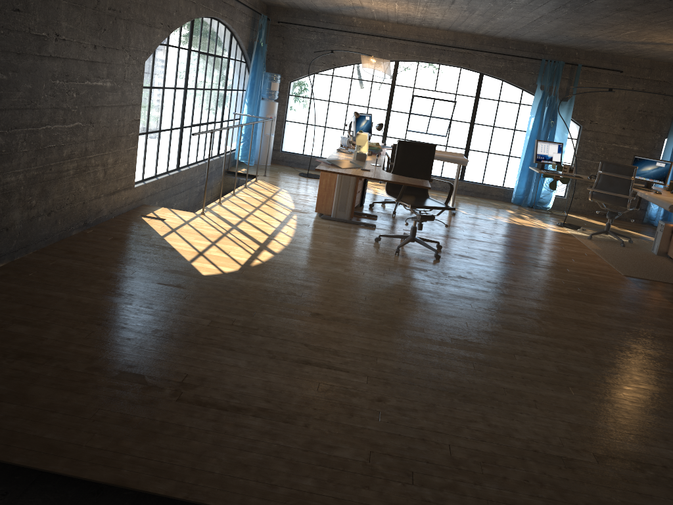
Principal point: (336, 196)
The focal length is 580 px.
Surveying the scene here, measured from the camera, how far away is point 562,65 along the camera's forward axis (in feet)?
29.0

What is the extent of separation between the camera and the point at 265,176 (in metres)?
8.39

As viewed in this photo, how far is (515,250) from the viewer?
621 centimetres

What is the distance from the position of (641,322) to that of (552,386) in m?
1.74

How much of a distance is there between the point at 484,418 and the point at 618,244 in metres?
5.42

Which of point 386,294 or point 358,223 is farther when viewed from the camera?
point 358,223

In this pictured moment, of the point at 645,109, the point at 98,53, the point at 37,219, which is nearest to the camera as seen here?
the point at 37,219

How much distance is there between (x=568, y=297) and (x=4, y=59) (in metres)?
4.44

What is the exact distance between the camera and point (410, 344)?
343 cm

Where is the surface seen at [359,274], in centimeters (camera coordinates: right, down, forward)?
(18, 62, 460)

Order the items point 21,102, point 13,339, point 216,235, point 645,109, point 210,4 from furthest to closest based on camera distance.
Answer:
1. point 645,109
2. point 210,4
3. point 216,235
4. point 21,102
5. point 13,339

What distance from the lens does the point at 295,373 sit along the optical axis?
2.89m

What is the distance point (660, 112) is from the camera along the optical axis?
8.96 m

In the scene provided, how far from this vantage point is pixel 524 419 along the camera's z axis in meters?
2.79

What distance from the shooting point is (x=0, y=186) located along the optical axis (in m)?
3.55

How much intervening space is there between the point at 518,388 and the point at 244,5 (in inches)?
239

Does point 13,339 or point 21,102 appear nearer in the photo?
point 13,339

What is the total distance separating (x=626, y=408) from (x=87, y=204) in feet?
13.1

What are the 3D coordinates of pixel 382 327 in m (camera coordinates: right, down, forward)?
(0.29, 0.82, 3.63)

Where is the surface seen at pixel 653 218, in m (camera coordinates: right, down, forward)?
(5.01, 0.36, 9.17)

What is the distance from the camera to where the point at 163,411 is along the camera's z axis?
7.93 feet

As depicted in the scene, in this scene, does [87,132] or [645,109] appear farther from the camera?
[645,109]

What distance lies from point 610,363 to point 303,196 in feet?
14.4
